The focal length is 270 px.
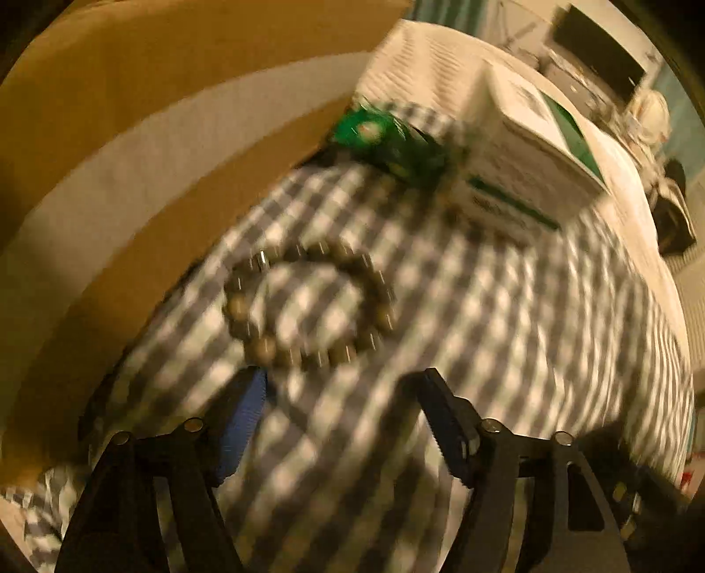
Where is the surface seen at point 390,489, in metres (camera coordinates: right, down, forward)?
(0.017, 0.068, 0.080)

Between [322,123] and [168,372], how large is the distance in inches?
4.74

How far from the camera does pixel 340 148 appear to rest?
0.457 feet

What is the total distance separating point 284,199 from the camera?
0.125 m

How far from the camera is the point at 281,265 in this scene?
0.114 metres

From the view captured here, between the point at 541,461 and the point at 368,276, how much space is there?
0.325 ft

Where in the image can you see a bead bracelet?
[309,306]

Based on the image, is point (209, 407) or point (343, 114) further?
point (343, 114)

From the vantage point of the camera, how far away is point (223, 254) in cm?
10.7

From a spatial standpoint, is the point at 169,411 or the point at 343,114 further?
the point at 343,114

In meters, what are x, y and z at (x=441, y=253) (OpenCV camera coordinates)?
(0.048, -0.024, 0.124)

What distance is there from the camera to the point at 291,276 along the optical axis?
0.113 m

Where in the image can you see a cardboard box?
(145, 146)

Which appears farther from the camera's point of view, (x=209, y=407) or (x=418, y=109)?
(x=418, y=109)

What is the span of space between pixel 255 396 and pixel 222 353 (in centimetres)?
2.1

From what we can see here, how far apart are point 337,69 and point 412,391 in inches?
4.93

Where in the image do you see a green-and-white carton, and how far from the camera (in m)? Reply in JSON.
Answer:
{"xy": [528, 154], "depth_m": 0.077}

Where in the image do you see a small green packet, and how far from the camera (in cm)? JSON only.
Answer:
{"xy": [388, 141], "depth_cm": 12.9}

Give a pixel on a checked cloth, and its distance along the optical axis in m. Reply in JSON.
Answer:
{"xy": [507, 335], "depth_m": 0.106}

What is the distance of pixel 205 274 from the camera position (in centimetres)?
10.1

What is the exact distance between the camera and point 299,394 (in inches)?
3.58

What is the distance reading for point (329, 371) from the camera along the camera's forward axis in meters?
0.097
